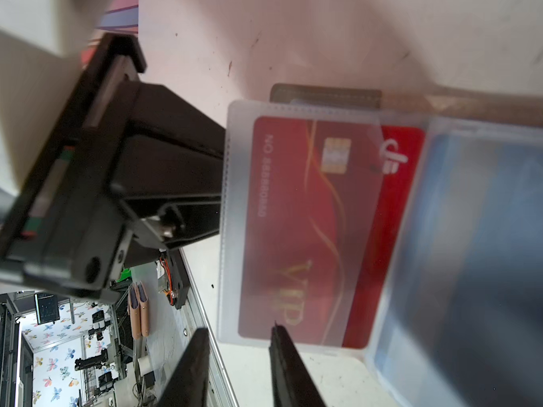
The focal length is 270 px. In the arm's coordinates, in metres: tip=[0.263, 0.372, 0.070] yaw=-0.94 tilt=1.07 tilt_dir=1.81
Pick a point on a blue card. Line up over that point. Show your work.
Blue card: at (514, 259)
Where the gripper would land: (279, 326)
Error right in the image ≈ 0.053 m
Error up in the image ≈ 0.037 m
Image right, in the arm's axes = (cos(yaw), sin(yaw)) = (cos(-0.94), sin(-0.94)) = (0.590, -0.808)
Image up, in the arm's axes = (-sin(yaw), cos(yaw)) = (0.808, 0.590)
Move = error right × image right + error up × image up = 0.053 × (0.590, -0.808) + 0.037 × (0.808, 0.590) = (0.061, -0.021) m
Goal = tip + move = (0.263, 0.372) + (0.061, -0.021) = (0.324, 0.351) m
Distance to move = √(0.061² + (-0.021)²) = 0.065 m
Already lined up (within 0.02 m)? 0.065 ≥ 0.02, so no
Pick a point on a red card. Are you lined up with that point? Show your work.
Red card: at (303, 218)
Where the gripper would land: (279, 326)
Error right in the image ≈ 0.006 m
Error up in the image ≈ 0.040 m
Image right, in the arm's axes = (cos(yaw), sin(yaw)) = (cos(-0.94), sin(-0.94)) = (0.590, -0.808)
Image up, in the arm's axes = (-sin(yaw), cos(yaw)) = (0.808, 0.590)
Move = error right × image right + error up × image up = 0.006 × (0.590, -0.808) + 0.040 × (0.808, 0.590) = (0.036, 0.019) m
Goal = tip + move = (0.263, 0.372) + (0.036, 0.019) = (0.299, 0.391) m
Distance to move = √(0.036² + 0.019²) = 0.041 m
Lined up (within 0.02 m)? 0.041 ≥ 0.02, so no
